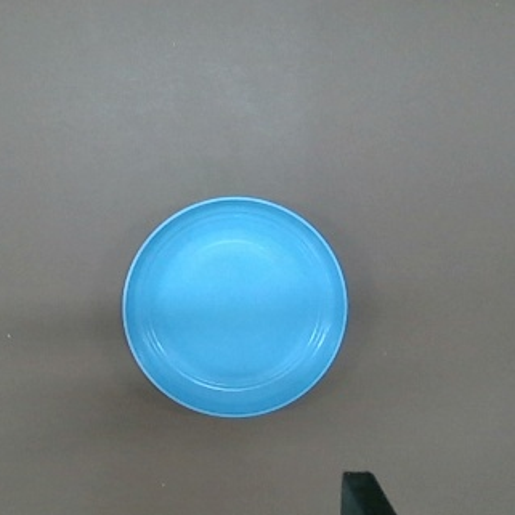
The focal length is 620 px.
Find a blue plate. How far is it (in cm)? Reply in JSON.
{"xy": [235, 292], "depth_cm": 56.7}
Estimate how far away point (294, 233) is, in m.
0.55
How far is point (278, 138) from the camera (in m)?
0.56
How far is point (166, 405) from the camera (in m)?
0.58
